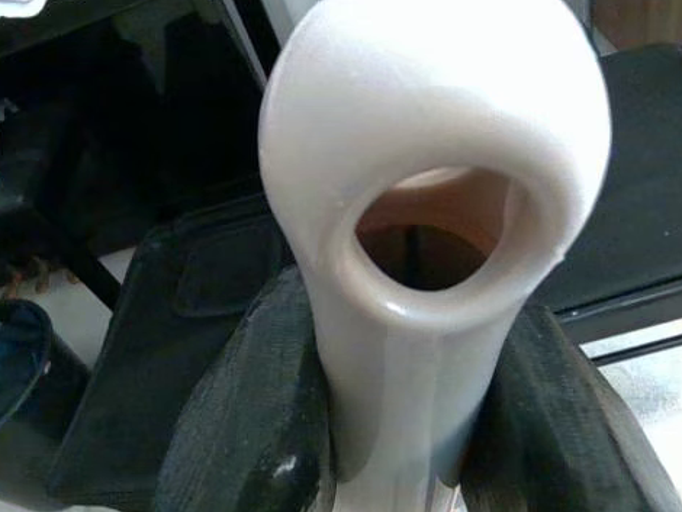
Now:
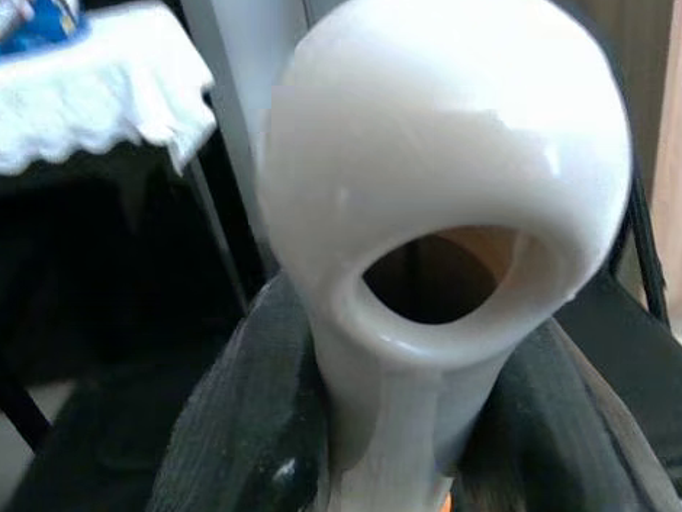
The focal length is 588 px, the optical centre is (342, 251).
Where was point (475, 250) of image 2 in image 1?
on the gripper
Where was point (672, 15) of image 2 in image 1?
out of view
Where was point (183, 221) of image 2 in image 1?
[220, 58]
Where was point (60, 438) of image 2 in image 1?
[134, 294]
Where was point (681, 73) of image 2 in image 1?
out of view
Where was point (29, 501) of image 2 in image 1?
[118, 352]
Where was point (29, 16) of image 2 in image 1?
out of view
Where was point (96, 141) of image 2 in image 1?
out of view
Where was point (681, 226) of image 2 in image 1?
out of view
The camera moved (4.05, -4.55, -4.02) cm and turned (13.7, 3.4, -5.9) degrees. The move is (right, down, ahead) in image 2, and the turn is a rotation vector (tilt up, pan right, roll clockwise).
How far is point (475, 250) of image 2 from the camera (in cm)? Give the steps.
Match in image 1: it moves with the camera, so can't triangulate
Estimated depth ≈ 6.3 cm
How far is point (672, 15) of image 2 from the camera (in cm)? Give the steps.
Match in image 1: out of view, so can't triangulate
Estimated depth ≈ 83.5 cm
